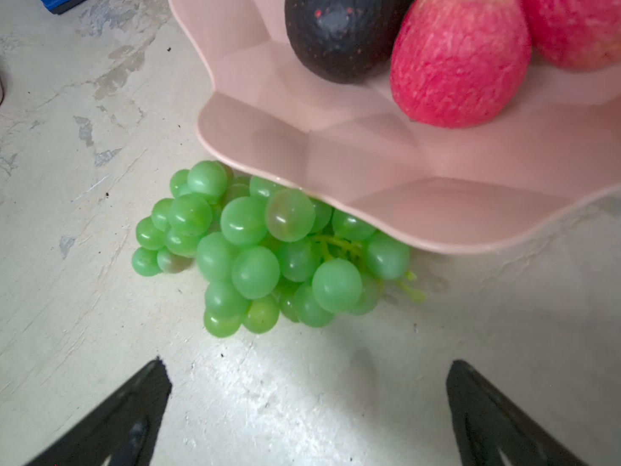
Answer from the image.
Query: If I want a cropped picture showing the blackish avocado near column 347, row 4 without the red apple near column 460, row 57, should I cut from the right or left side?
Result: Right.
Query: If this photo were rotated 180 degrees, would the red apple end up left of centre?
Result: Yes.
